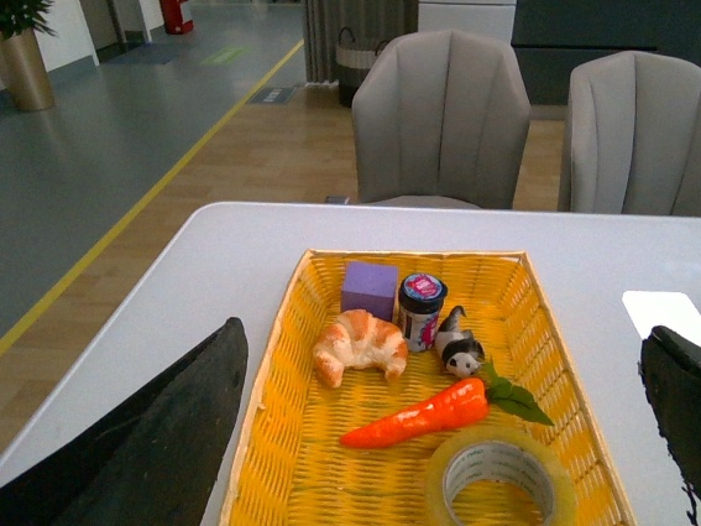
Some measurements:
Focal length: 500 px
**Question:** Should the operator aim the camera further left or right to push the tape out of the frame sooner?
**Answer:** Left.

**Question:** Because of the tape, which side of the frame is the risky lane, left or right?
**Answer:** Right.

